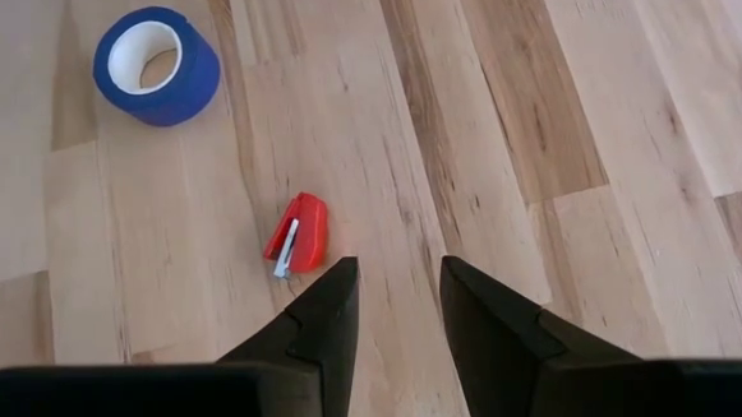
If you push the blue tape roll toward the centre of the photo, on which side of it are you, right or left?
left

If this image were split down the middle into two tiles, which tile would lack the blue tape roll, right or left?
right

